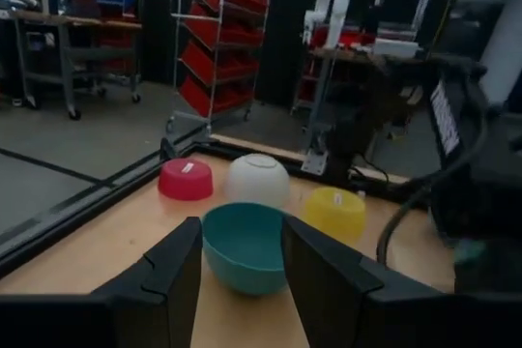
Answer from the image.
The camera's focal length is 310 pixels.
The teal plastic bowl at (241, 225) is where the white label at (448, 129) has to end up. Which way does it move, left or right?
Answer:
left
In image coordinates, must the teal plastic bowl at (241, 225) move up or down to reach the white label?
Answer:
up
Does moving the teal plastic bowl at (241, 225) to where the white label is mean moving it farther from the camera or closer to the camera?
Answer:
closer
